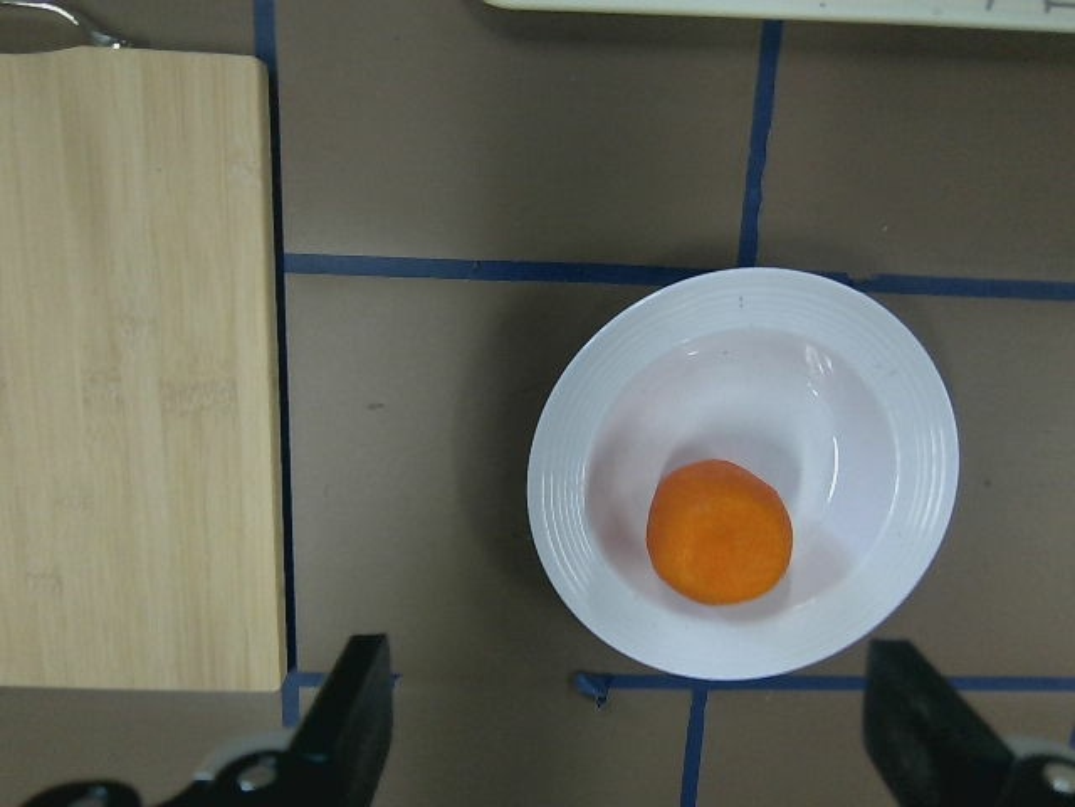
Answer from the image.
camera range to the plate at <775, 370> = 400 mm
the orange grasp width = 69 mm
width across the plate at <775, 370> = 219 mm
